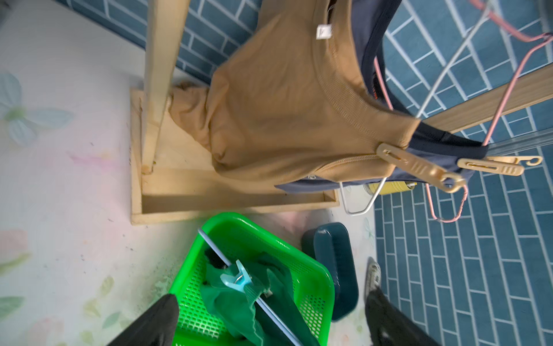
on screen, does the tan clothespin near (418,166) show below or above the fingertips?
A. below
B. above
B.
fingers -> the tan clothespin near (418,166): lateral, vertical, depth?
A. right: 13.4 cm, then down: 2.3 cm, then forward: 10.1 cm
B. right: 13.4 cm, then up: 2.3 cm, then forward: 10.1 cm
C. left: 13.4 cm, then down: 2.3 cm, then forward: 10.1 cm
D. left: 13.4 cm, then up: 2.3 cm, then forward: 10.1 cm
B.
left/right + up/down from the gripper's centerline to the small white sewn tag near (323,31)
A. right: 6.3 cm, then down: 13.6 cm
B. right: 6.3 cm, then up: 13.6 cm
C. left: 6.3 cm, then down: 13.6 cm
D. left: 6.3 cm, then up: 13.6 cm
B.
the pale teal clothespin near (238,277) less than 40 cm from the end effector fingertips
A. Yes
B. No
A.
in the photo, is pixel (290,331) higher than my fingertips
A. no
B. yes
A.
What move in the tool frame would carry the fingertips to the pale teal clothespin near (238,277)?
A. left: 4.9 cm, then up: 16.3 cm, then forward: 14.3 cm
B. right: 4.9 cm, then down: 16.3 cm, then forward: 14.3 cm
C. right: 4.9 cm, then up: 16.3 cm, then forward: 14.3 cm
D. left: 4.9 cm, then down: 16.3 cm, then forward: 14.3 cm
D.
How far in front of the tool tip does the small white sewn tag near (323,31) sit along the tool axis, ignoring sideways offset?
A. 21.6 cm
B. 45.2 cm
A.
